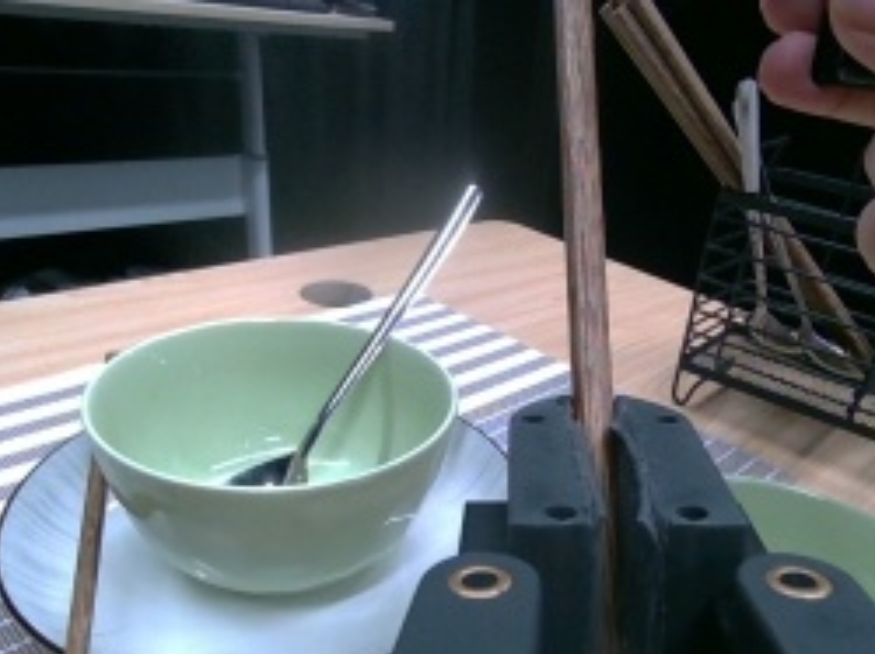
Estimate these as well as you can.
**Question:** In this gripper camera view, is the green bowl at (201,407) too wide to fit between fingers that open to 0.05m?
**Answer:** yes

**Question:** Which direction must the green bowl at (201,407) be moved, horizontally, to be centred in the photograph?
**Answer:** right

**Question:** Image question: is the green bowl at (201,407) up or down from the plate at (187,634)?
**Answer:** up

